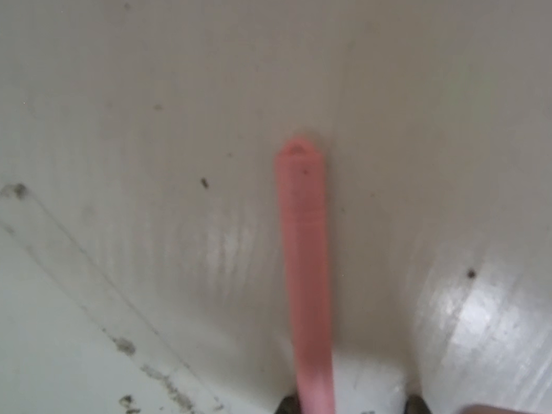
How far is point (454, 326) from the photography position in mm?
76

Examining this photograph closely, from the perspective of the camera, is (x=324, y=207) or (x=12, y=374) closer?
(x=324, y=207)

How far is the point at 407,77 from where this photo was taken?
0.196ft

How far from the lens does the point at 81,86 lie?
7.6cm

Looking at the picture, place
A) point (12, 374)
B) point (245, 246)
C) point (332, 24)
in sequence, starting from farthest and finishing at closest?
point (12, 374), point (245, 246), point (332, 24)

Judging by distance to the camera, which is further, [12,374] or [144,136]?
[12,374]

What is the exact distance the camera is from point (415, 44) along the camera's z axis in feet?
0.189

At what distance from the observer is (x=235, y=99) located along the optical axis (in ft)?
0.228

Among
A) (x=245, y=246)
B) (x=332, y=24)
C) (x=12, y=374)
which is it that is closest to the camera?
(x=332, y=24)

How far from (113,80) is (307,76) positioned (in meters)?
0.036

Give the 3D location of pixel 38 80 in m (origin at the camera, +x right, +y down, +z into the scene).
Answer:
(-0.043, -0.022, 0.078)

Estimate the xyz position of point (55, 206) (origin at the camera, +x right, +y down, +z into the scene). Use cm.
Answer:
(-4.6, 0.0, 8.9)

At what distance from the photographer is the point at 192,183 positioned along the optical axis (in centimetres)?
7.8

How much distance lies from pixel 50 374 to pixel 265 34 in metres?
0.104

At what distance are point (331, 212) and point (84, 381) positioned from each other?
0.085m

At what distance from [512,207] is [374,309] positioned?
0.037 m

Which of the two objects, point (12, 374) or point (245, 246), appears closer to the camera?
point (245, 246)

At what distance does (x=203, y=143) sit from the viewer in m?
0.074

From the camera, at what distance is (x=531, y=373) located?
0.249 feet

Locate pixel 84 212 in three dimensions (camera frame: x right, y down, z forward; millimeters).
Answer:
(-40, 1, 88)

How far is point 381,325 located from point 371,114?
0.153 ft

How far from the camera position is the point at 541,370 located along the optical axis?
75 millimetres
